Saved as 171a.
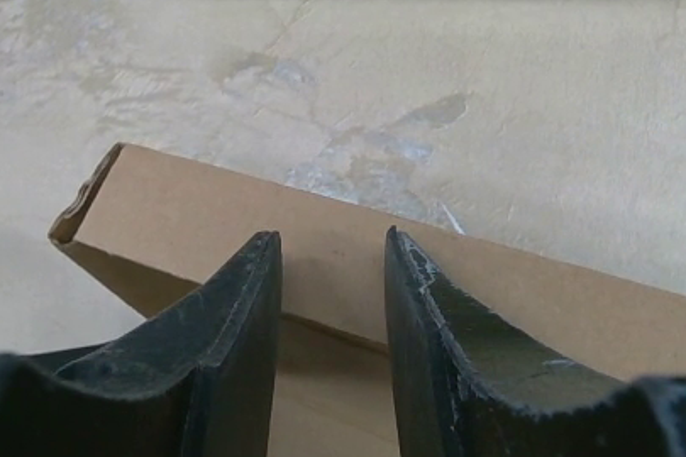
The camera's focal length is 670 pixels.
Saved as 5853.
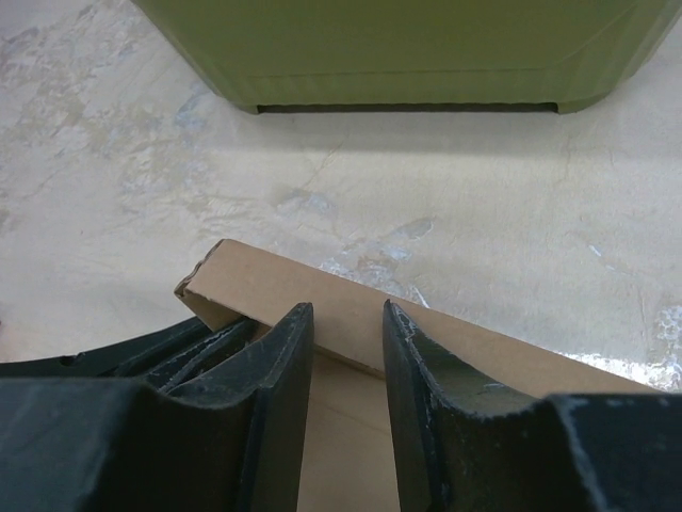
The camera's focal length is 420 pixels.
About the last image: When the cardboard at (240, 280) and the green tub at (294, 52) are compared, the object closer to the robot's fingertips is the cardboard.
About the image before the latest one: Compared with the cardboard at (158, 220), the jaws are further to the right in the image.
